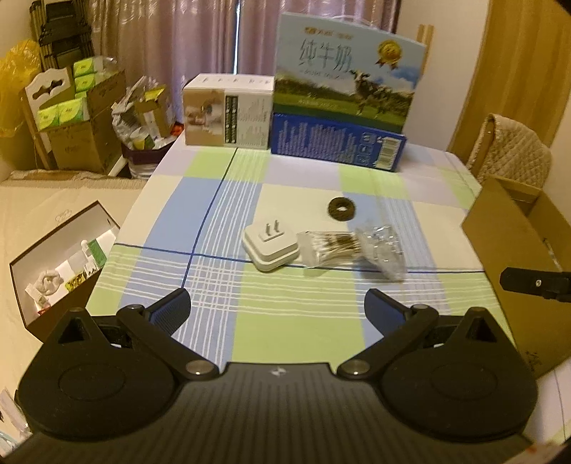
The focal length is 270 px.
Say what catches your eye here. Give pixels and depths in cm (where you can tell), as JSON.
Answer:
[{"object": "table", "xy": [286, 332], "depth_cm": 27.8}, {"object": "milk carton case", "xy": [346, 71], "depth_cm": 41.3}, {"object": "quilt-draped chair", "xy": [510, 150]}]

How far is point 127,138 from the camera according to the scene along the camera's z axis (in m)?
0.922

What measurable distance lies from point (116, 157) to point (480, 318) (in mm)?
1306

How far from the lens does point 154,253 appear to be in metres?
0.336

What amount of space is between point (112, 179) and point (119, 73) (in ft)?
1.762

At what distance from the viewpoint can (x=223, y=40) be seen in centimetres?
117.2

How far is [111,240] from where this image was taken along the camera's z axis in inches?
24.61

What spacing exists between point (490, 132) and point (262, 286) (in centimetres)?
79.1

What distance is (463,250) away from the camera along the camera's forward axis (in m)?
0.392

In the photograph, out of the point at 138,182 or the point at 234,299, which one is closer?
the point at 234,299

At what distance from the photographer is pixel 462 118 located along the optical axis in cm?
61.0

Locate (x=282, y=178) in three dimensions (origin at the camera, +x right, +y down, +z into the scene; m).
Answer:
(0.008, -0.087, 0.484)

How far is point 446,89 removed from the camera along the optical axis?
679 millimetres

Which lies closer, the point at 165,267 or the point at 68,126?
the point at 165,267

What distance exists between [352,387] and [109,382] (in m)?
0.058

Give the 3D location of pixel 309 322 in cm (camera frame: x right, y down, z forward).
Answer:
(3.6, 11.0, 28.9)

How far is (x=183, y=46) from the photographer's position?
1198 mm
